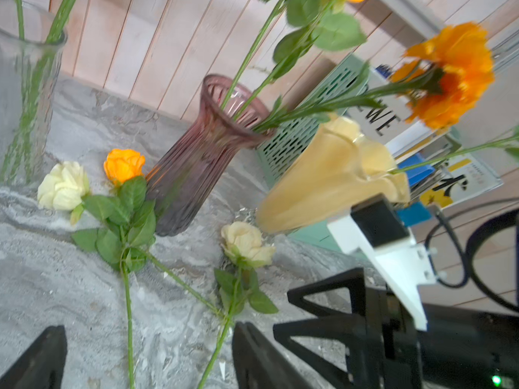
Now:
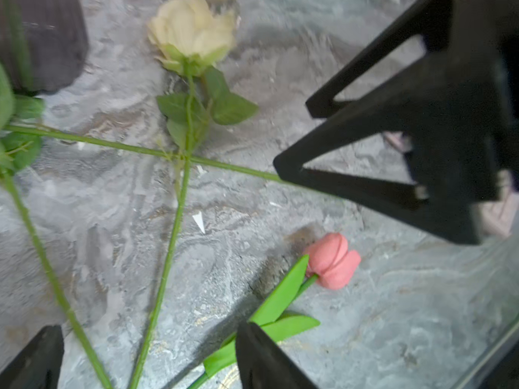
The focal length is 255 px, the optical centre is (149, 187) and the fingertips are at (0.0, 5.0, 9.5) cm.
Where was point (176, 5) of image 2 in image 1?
[245, 226]
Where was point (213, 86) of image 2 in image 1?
[252, 281]
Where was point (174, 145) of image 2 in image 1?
[220, 305]
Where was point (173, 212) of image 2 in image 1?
[209, 352]
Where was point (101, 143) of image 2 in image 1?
[177, 280]
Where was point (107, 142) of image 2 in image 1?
[181, 281]
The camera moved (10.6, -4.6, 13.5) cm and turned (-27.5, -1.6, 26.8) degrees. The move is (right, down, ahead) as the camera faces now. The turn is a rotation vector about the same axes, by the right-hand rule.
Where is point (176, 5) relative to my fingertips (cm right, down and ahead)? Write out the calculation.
Match in image 1: (245, 226)
Lens distortion: small
Without the rotation = (245, 226) rotated by (27.5, 1.6, -26.8) degrees = (240, 48)
Shift in x = 240 - 176 = 64 px
Pixels from centre = 240 - 149 = 91 px
Depth = (focal length * move right - pixels from centre * move ahead) / shift = (255 * 10.6 - 91 * 13.5) / 64 = (2703 - 1228.5) / 64 = 1474.5 / 64 = 23.0 cm
Right of the camera ≈ 2.4 cm
Down from the camera ≈ -15.4 cm
Offset = (right, down, depth) - fingertips = (2.4, -15.4, 23.0) - (0.0, 5.0, 9.5) = (2.4, -20.4, 13.5) cm
Between the fingers? no
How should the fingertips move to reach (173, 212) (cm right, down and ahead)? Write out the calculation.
Match in image 1: (209, 352)
Lens distortion: small, but non-square pixels can throw off triangulation
Estimated depth ≈ 23.4 cm
Right of the camera = (x - centre x) * depth / focal length = (173 - 149) * 23.4 / 255 = 2.2 cm
Down from the camera = (y - centre y) * depth / focal length = (212 - 187) * 23.4 / 255 = 2.3 cm
Offset = (right, down, depth) - fingertips = (2.2, 2.3, 23.4) - (0.0, 5.0, 9.5) = (2.2, -2.7, 13.9) cm
Between the fingers? no
